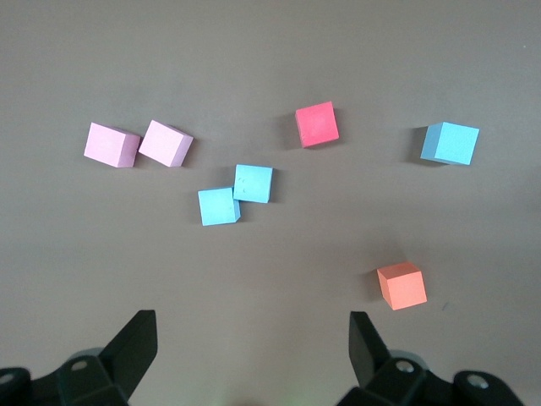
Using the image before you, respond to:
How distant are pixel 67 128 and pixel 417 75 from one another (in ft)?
2.162

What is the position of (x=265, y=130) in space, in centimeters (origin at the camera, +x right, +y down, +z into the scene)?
(-1.5, -14.1, 60.8)

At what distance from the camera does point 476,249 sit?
624 mm

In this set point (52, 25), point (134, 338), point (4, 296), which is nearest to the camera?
point (134, 338)

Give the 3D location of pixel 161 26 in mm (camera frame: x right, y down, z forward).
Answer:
(-203, -326, 589)

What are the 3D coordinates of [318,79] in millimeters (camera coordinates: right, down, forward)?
(82, -231, 592)

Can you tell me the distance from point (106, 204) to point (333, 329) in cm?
51.4

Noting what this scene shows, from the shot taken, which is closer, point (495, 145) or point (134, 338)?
point (134, 338)

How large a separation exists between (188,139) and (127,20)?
24.4cm

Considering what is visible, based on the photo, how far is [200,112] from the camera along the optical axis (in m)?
0.608

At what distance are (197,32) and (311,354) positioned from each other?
0.658 m

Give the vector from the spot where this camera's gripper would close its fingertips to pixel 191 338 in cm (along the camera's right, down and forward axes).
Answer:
(-15.7, 20.9, 50.5)

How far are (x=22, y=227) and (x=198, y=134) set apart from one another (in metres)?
0.403

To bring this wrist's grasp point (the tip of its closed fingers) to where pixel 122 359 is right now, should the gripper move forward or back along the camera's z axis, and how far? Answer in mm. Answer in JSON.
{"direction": "back", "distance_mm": 46}

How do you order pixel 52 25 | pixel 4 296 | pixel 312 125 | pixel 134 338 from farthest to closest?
pixel 4 296, pixel 52 25, pixel 312 125, pixel 134 338

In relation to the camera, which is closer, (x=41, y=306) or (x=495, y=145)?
(x=495, y=145)

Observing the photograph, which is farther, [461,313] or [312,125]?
[461,313]

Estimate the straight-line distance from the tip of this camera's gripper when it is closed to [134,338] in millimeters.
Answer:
58

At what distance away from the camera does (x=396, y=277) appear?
1.905ft

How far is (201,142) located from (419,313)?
0.540m

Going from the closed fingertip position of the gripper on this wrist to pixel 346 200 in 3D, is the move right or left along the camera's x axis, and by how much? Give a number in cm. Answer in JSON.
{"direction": "right", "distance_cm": 14.8}

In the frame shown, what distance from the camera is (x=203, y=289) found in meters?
0.654

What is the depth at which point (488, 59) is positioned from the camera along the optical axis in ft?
1.897

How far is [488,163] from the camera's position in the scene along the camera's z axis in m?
0.602

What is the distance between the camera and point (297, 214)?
2.058ft

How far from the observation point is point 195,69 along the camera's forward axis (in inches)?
23.53

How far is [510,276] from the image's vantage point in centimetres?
62.8
